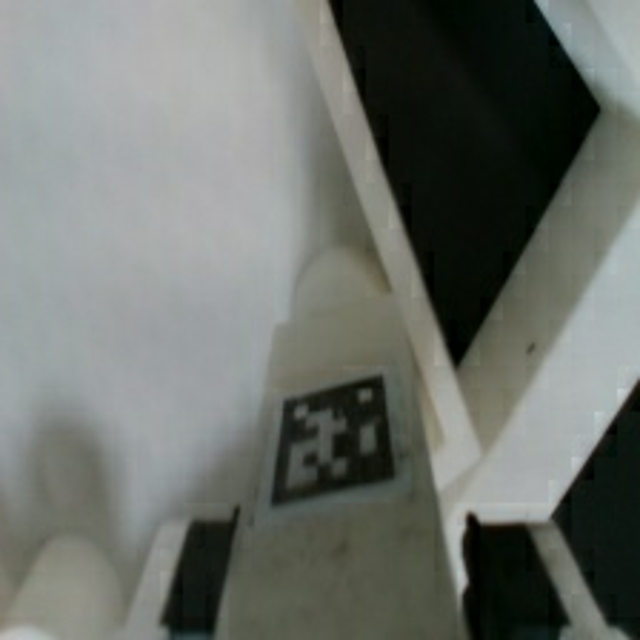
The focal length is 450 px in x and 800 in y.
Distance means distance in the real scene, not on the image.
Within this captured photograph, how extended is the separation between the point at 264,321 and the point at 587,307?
8.4 centimetres

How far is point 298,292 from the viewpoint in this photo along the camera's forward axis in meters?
0.123

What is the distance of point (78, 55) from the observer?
0.420 feet

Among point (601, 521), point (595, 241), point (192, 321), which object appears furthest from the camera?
point (601, 521)

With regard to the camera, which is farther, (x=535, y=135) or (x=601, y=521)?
(x=601, y=521)

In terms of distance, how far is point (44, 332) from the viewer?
0.482 feet

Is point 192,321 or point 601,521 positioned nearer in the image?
point 192,321

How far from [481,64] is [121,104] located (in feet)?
0.334

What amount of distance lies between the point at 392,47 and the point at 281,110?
0.107 feet

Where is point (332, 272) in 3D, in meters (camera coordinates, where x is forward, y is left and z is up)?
(0.122, -0.002, 0.006)

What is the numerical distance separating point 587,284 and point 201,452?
11.8 centimetres

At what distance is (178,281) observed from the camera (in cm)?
13.2

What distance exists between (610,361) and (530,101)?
4.4cm

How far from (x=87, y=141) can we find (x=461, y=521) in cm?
12.4

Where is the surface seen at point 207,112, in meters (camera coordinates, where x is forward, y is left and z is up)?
(0.130, 0.034, 0.033)

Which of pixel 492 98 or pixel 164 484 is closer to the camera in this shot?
pixel 492 98

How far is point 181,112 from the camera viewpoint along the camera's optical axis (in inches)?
5.13

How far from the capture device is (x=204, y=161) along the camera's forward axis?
13.2cm

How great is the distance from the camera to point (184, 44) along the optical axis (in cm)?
12.6

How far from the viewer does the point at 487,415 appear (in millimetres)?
125

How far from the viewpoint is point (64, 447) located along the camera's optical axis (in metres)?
0.156

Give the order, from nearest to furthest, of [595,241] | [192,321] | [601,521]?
[595,241] → [192,321] → [601,521]

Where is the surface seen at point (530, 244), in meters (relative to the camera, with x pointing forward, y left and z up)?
(0.133, -0.060, 0.012)
